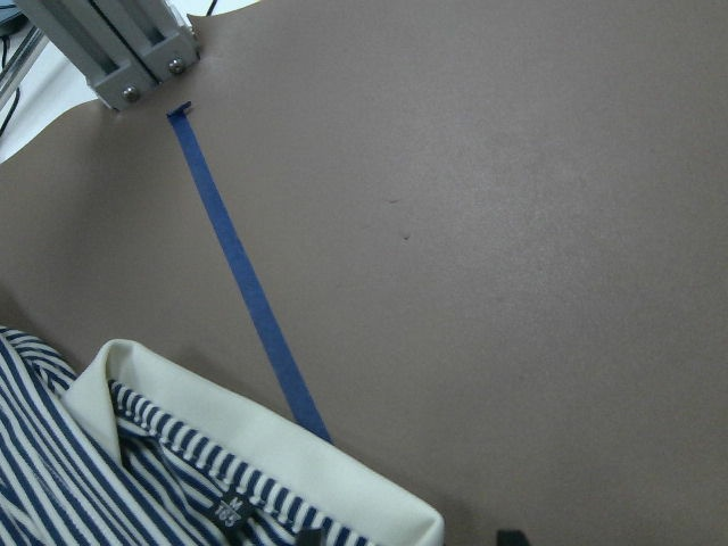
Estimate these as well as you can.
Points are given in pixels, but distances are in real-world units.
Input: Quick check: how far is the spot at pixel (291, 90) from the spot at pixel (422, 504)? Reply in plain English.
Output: The straight-line distance between the spot at pixel (291, 90) and the spot at pixel (422, 504) is 0.23 m.
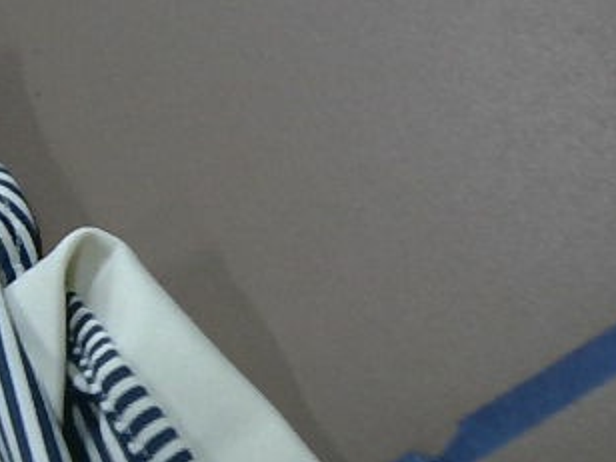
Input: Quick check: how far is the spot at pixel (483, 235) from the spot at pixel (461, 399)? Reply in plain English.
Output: The straight-line distance between the spot at pixel (483, 235) and the spot at pixel (461, 399) is 0.04 m.
